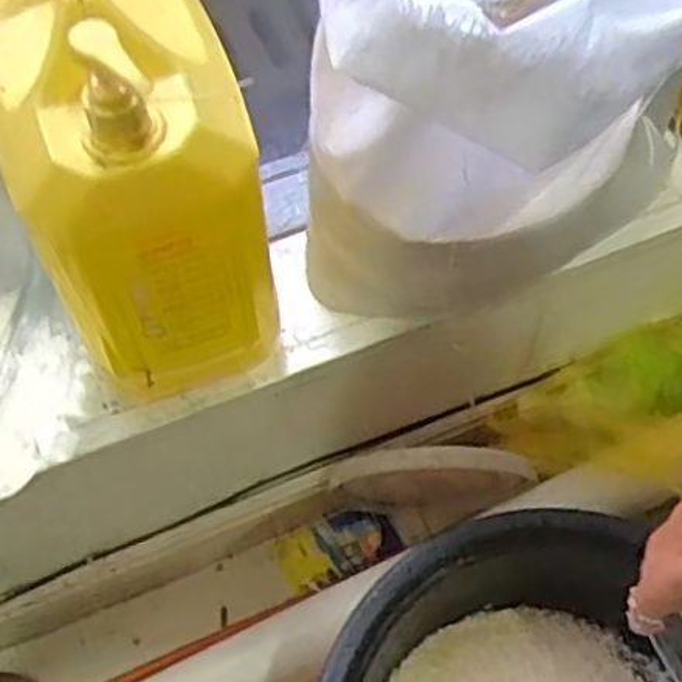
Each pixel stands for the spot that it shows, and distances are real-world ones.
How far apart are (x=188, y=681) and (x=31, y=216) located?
0.558 metres

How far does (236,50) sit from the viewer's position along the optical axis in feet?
5.166

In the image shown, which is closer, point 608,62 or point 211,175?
point 608,62

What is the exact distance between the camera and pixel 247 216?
24.36 inches

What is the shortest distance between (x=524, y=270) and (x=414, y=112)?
0.317 m

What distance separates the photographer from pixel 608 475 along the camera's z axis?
0.961 m

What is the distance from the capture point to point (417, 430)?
107.1cm

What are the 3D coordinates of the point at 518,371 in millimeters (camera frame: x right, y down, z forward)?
(212, 36, 1071)

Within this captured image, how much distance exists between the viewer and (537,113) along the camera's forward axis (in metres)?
0.500

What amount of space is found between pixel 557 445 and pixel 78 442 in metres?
0.528

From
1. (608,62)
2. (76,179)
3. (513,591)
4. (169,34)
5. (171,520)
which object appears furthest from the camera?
(171,520)

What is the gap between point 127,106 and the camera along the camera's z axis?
1.746ft

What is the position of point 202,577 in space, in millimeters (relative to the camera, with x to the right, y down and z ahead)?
(-170, 290, 1105)

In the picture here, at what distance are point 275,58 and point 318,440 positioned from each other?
2.956ft

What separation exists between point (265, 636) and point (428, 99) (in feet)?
2.024

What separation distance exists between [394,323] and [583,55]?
15.73 inches

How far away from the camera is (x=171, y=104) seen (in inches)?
22.91

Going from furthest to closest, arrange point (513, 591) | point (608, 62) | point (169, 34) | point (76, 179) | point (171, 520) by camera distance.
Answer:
point (171, 520) → point (513, 591) → point (169, 34) → point (76, 179) → point (608, 62)

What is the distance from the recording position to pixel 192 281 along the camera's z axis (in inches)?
26.49

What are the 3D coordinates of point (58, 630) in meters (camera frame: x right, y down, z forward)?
(-0.333, 0.341, 1.065)

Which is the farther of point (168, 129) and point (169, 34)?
point (169, 34)

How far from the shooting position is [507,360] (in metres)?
1.033

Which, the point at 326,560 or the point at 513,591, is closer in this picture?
the point at 513,591
